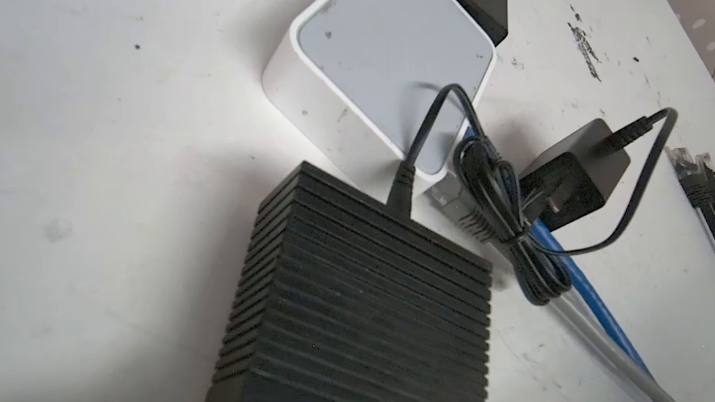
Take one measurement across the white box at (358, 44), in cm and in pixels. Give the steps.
Real span: about 5.0 cm
Edge pixels: (315, 1), (425, 111)
Span in pixels = sqrt((425 - 315)^2 + (111 - 1)^2) = 156 px
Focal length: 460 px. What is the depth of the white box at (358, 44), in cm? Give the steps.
Distance from the camera = focal length * real span / span in pixels = 460 * 5.0 / 156 = 14.7 cm
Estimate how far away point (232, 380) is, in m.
0.091
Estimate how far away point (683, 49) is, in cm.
47.3
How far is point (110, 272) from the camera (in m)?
0.108
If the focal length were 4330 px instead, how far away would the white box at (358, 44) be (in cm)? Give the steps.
Distance from the camera = focal length * real span / span in pixels = 4330 * 5.0 / 156 = 138.8 cm
